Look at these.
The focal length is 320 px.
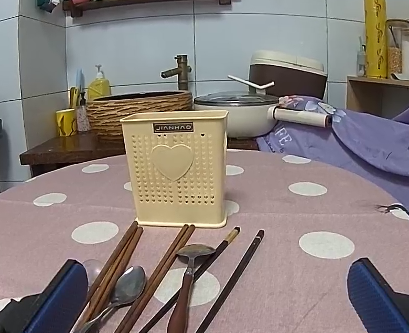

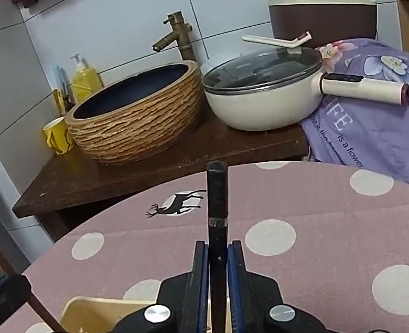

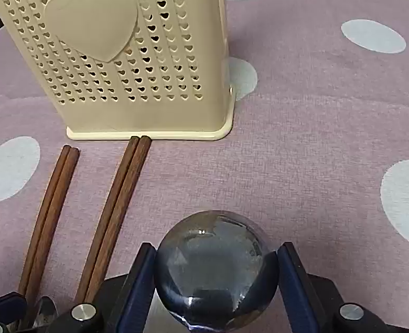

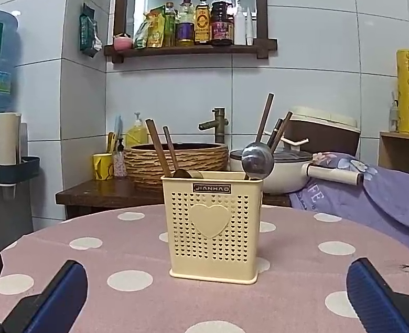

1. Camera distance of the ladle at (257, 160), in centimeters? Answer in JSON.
{"answer_cm": 42.9}
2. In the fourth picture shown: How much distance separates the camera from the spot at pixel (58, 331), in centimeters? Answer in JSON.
{"answer_cm": 8.4}
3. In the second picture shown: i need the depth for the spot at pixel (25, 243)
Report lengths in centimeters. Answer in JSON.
{"answer_cm": 95.6}
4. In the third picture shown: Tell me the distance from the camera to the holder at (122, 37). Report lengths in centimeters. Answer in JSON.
{"answer_cm": 16.3}
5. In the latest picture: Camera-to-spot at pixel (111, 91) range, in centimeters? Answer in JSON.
{"answer_cm": 145.5}
